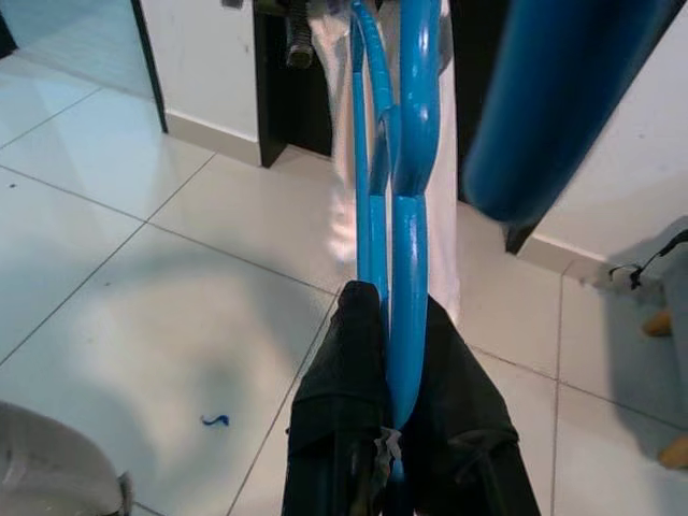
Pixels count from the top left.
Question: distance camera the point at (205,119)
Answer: 125.6 cm

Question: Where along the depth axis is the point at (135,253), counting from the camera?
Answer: 107.1 cm

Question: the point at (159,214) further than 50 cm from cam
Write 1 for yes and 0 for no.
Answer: 1

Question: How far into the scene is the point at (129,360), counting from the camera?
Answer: 90.7 cm

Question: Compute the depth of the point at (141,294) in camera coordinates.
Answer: 100.4 cm

